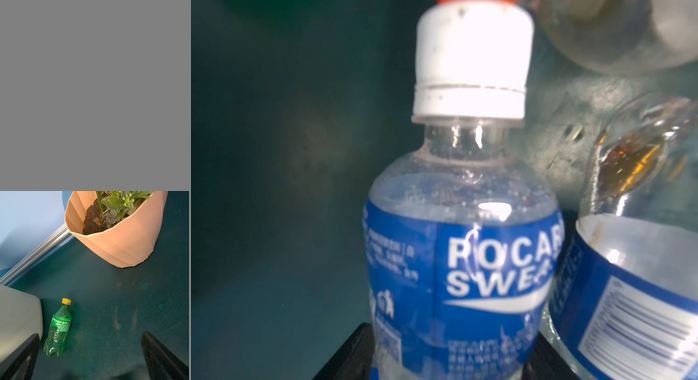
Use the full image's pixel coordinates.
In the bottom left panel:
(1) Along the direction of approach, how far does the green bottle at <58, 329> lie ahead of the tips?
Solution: Roughly 15.5 centimeters.
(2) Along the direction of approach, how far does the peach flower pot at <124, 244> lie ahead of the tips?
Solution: Roughly 13.6 centimeters.
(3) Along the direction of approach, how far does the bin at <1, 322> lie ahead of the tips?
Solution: Roughly 14.9 centimeters.
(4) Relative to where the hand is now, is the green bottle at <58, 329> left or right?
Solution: Left.
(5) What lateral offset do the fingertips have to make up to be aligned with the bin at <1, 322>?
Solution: Left: 23.4 centimeters.
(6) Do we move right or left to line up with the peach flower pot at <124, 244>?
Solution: Right.
